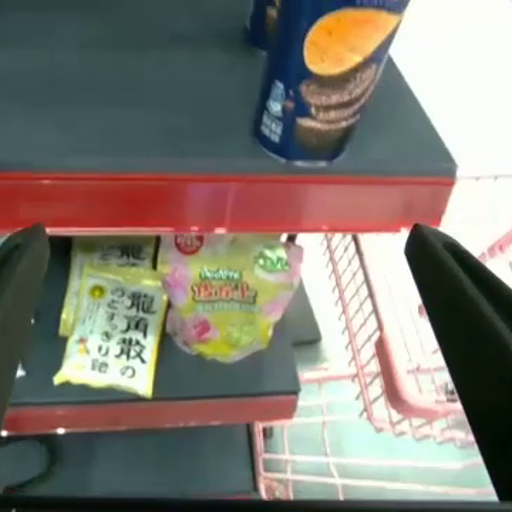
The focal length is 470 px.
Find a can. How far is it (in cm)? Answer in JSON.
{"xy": [334, 33], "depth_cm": 23.5}
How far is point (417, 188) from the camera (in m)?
0.322
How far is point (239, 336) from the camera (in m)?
0.669
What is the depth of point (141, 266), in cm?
73.1
